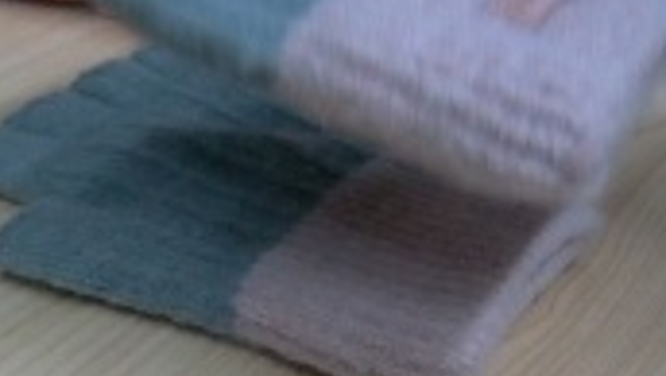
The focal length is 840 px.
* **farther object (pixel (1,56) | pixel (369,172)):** pixel (1,56)
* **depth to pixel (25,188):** 216 mm
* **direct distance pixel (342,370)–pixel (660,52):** 84 mm
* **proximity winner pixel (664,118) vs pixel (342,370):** pixel (342,370)
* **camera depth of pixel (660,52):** 164 mm
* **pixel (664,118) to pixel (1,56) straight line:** 222 mm
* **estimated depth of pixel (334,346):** 170 mm
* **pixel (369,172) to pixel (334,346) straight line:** 63 mm
